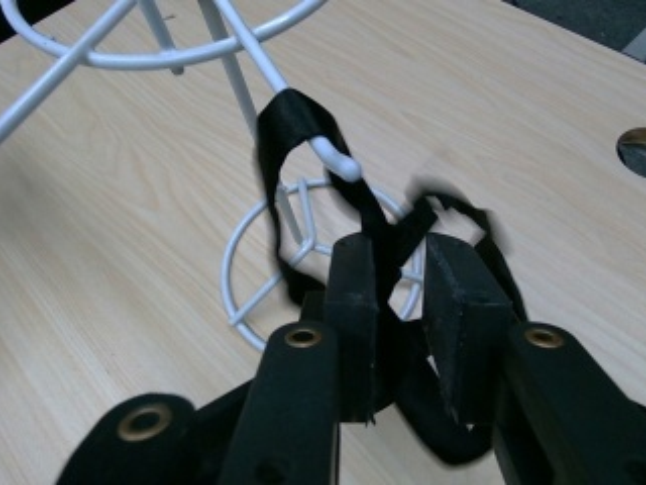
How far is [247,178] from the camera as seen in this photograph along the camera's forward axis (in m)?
0.34

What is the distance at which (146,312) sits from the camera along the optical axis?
30.5 cm

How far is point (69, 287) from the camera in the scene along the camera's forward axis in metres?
0.32

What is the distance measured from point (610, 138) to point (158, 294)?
1.141ft

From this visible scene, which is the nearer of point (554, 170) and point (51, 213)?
point (554, 170)

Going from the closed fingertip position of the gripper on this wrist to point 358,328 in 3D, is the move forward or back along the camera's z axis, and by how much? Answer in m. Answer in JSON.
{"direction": "back", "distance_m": 0.035}

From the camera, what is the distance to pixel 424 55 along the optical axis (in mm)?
381

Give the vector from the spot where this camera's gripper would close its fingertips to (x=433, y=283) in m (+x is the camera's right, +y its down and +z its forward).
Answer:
(0.005, 0.002, -0.019)

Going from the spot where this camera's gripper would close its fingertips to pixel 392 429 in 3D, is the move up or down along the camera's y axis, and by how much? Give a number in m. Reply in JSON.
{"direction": "down", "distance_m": 0.099}

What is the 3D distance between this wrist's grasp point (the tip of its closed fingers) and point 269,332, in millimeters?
187

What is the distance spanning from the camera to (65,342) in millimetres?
305

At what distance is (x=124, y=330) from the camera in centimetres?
30.1

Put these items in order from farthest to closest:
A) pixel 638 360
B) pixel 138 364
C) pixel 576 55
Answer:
pixel 576 55 → pixel 138 364 → pixel 638 360

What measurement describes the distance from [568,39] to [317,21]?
229 millimetres

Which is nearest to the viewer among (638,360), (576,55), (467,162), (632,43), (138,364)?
(638,360)

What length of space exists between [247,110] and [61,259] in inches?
9.11

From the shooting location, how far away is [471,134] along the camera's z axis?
0.33m

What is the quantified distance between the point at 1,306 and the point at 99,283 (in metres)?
0.07

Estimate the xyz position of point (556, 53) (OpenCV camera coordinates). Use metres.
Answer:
(0.201, -0.163, 0.360)

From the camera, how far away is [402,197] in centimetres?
31.6

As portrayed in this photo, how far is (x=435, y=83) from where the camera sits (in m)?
0.36

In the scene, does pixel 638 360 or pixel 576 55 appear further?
pixel 576 55

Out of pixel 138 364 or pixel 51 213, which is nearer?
pixel 138 364

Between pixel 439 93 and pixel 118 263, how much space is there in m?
0.28

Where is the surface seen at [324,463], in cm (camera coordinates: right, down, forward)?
(0.0, 2.5, 4.9)

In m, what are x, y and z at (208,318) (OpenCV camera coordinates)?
(-0.074, 0.050, 0.296)
